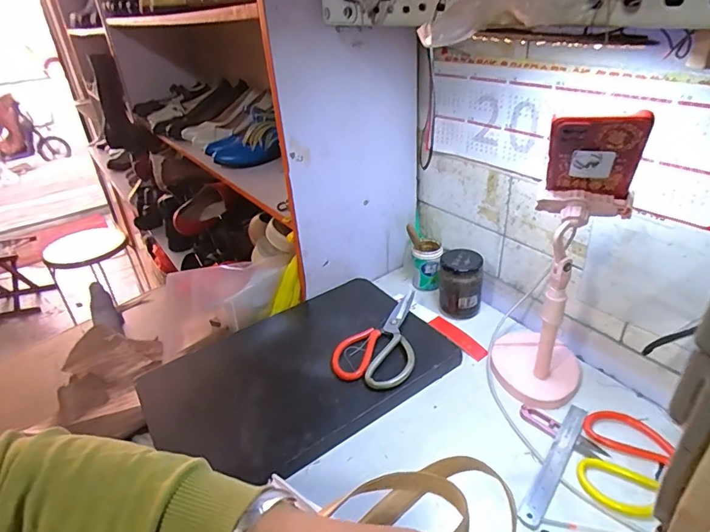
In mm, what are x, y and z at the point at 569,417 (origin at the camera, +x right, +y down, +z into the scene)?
(264, 186, 546)

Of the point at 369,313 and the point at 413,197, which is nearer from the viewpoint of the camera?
the point at 369,313

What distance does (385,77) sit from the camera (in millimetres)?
669

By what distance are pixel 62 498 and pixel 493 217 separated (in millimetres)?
640

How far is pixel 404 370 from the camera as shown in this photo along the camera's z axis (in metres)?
0.592

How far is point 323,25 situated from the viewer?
1.883ft

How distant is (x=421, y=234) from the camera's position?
2.837 ft

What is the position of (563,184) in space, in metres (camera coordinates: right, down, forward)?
(0.218, -0.085, 0.465)

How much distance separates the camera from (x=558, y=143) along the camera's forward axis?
0.408 m

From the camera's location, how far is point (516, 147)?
0.624m

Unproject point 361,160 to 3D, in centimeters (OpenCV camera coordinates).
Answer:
(1.0, -17.1, 72.4)

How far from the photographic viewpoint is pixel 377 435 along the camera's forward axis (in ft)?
1.828

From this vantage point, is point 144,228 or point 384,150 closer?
point 384,150

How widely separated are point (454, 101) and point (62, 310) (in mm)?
2429

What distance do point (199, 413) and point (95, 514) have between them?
0.364m

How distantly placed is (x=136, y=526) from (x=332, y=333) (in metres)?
0.450

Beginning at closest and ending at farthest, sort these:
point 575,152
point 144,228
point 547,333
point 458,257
point 575,152, point 547,333, point 458,257, point 144,228

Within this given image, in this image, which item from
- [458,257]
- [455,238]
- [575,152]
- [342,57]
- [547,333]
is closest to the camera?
[575,152]

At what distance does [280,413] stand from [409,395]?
17.1cm

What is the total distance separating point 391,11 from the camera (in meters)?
0.476

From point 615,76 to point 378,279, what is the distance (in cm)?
49.4

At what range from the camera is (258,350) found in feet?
2.271
